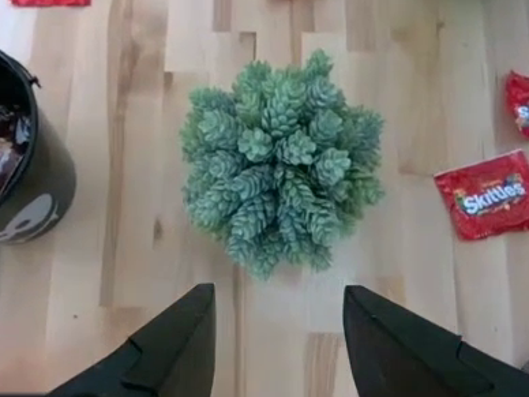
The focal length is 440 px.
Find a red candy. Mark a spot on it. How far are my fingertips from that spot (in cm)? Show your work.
Where the fingertips would meet: pixel (282, 303), depth ≈ 11.0 cm
Red candy: pixel (492, 199), depth ≈ 38.6 cm
Forward = object depth − fingertip depth = 38.6 − 11.0 = 27.6 cm
Right of the fingertips ≈ 21.1 cm
Down from the fingertips ≈ -4.2 cm
Total distance = √(forward² + right² + down²) = √(27.6² + 21.1² + (-4.2)²) = 35.0 cm
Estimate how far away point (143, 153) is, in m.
0.406
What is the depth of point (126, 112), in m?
0.414
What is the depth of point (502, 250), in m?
0.383
